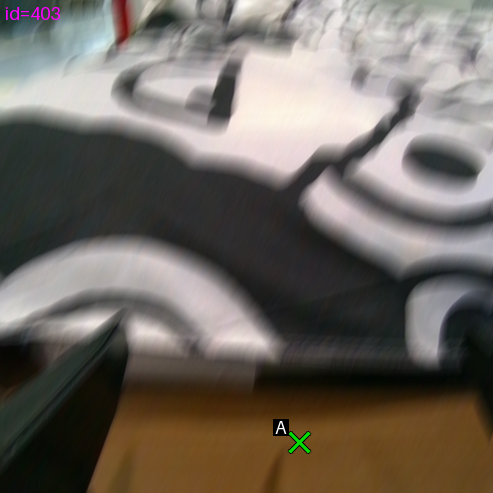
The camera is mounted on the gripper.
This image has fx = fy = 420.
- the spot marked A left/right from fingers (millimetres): right: 18
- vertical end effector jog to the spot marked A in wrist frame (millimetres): down: 163
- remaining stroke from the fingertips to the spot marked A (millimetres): 85
